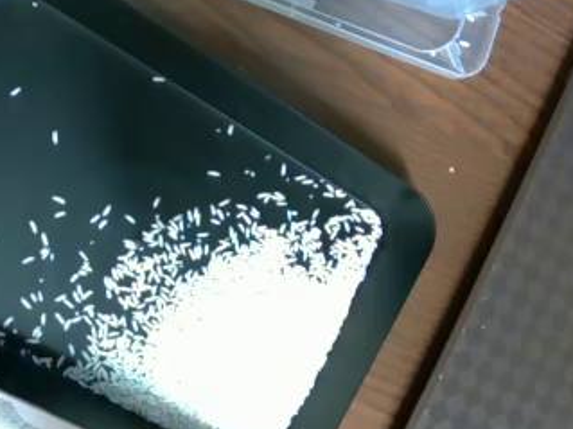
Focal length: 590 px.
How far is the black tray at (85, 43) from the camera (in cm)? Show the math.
Real size: about 20.9 cm
Edge pixels: (25, 400), (207, 57)
Size in the image = sqrt((207 - 25)^2 + (400 - 57)^2) = 388 px
Depth = focal length * real size / size in the image = 590 * 20.9 / 388 = 31.8 cm
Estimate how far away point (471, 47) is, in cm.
35.1
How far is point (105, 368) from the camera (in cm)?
31.9
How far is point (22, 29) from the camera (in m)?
0.298
